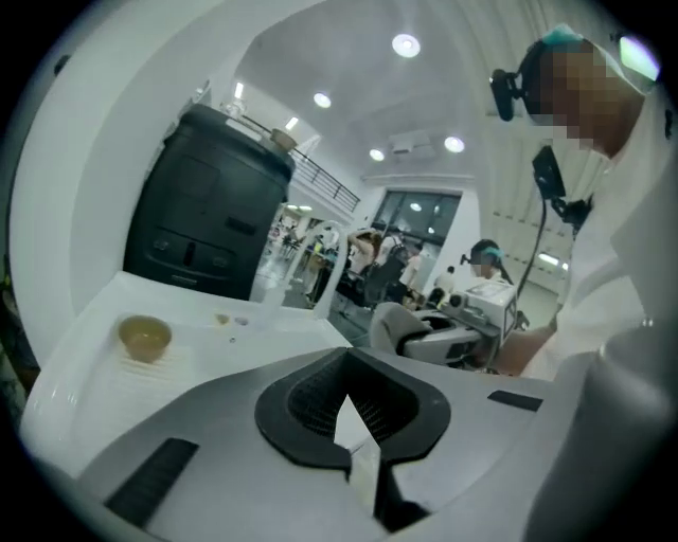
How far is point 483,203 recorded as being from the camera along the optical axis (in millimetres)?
1841

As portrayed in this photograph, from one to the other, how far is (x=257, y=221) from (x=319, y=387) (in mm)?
646

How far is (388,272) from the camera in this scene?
5.071 feet

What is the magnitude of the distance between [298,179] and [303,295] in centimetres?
444.7

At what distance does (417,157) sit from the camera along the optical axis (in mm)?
4002

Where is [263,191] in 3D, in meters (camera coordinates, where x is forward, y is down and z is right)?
(0.547, -0.301, -0.304)

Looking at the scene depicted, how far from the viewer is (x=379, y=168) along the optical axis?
5.557 meters

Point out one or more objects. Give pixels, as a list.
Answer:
- bowl (143,336)

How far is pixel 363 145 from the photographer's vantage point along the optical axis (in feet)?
15.130

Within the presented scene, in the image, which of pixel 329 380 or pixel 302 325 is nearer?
pixel 329 380

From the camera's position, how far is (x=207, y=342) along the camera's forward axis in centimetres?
31.6

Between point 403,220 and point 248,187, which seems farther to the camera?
point 403,220

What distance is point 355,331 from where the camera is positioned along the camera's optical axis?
1.965 m

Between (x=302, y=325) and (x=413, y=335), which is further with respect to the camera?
(x=302, y=325)

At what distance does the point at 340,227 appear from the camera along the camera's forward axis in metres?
0.323

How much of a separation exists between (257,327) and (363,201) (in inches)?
276.97

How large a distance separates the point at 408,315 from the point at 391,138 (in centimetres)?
545.5

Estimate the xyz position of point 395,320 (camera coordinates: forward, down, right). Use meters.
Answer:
(0.157, 0.052, 0.055)
